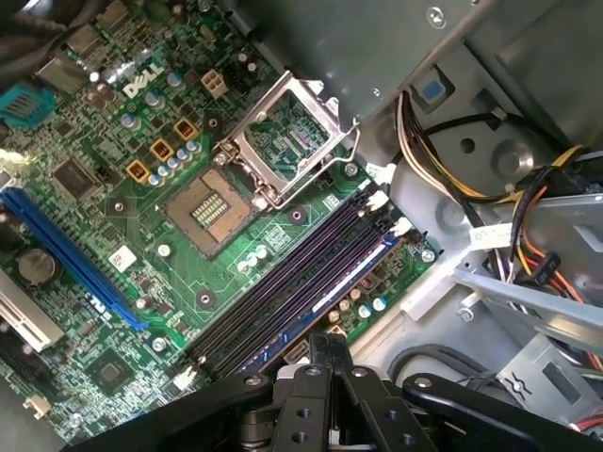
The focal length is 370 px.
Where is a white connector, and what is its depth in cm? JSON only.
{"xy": [20, 311], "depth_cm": 20.2}
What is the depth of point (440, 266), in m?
0.24
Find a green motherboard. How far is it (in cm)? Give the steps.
Position in the image: (95, 167)
Edges: (6, 378), (261, 57)
Size in pixels = √((261 - 6)² + (378 - 57)²) = 410 px
Physical size ≈ 24.3 cm
Distance from the camera = focal length · physical size / size in pixels = 370 · 24.3 / 410 = 21.9 cm
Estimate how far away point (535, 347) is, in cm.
19.4
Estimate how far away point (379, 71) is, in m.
0.14
